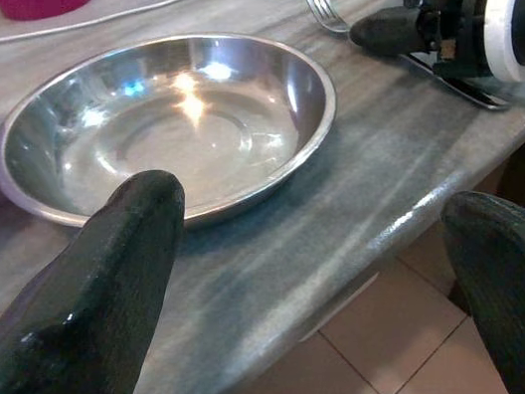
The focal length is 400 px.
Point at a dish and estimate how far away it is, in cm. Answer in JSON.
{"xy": [172, 123], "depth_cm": 23.3}
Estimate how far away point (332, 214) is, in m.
0.182
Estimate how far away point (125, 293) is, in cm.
6.6
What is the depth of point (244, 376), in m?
0.136
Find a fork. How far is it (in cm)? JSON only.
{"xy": [318, 4], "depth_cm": 35.3}
